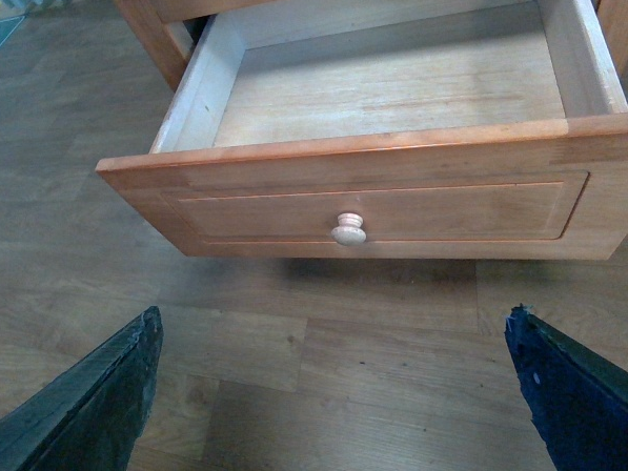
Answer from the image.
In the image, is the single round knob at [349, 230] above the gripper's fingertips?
Yes.
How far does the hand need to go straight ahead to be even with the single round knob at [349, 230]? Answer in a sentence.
In the gripper's forward direction, the gap from the tips to the single round knob at [349, 230] measures 0.186 metres.
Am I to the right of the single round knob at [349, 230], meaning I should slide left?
No.
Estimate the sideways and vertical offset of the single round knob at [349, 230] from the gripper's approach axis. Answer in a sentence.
The in-plane displacement from the gripper axis to the single round knob at [349, 230] amounts to 0.033 metres to the right and 0.088 metres down.
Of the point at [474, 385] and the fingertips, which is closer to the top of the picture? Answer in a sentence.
The fingertips are nearer the top of the picture than the point at [474, 385].
